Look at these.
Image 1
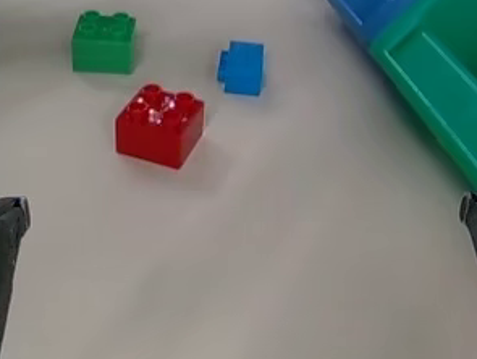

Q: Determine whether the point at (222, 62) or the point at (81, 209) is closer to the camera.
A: the point at (81, 209)
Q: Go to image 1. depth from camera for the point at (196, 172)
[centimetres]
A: 27.9cm
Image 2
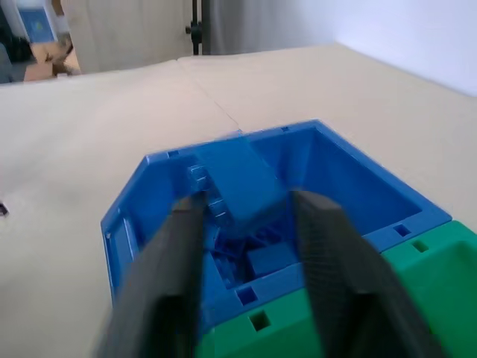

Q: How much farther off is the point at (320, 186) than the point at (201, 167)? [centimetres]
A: 12.4cm
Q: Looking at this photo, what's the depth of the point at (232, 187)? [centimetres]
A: 10.3cm
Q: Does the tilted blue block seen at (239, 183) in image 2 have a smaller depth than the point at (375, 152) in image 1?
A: yes
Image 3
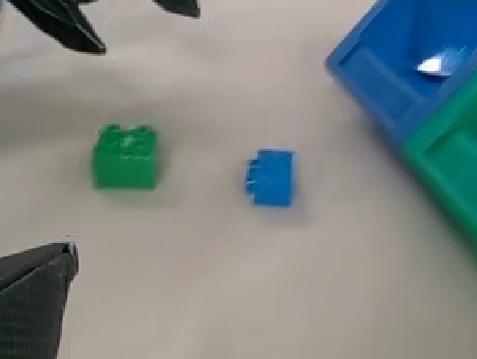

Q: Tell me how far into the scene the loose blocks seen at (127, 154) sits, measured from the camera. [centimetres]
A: 31.1cm
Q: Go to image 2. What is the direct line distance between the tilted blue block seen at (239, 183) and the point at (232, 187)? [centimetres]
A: 0.3cm
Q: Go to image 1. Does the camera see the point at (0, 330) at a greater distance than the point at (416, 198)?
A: no
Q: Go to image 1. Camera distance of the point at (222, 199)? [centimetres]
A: 26.6cm
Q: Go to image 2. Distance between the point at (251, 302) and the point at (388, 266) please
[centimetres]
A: 6.4cm
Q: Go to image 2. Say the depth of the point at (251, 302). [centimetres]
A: 11.4cm
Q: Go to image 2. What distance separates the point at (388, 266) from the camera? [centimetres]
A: 6.3cm
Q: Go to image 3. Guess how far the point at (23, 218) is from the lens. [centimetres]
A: 29.5cm
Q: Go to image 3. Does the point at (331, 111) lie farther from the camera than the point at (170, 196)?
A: yes
